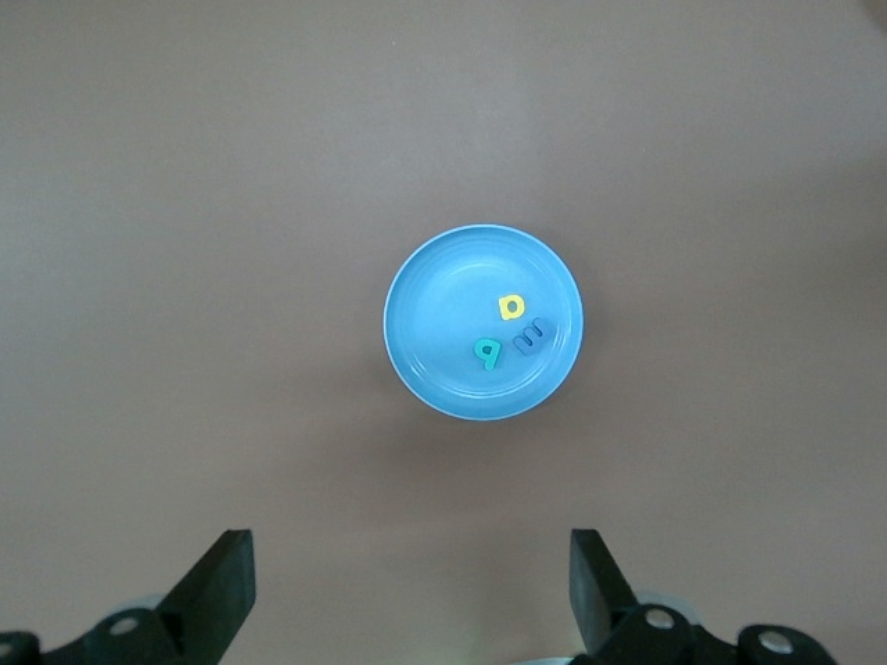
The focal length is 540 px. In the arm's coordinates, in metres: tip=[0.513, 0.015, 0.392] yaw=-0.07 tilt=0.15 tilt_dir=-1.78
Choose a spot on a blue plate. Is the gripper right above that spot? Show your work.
Blue plate: at (481, 324)
Going straight down, the gripper lands at: (445, 309)
Gap right in the picture ≈ 0.036 m
Gap up in the picture ≈ -0.016 m
Picture right, in the arm's axes = (cos(yaw), sin(yaw)) = (cos(-0.07), sin(-0.07)) = (0.998, -0.070)
Picture up, in the arm's axes = (-sin(yaw), cos(yaw)) = (0.070, 0.998)
Move = gap right × picture right + gap up × picture up = 0.036 × (0.998, -0.070) + (-0.016) × (0.070, 0.998) = (0.035, -0.018) m
New position = tip + move = (0.513, 0.015) + (0.035, -0.018) = (0.548, -0.003) m
Length of the move = √(0.035² + (-0.018)²) = 0.039 m
Lined up (within 0.02 m)? 0.039 ≥ 0.02, so no
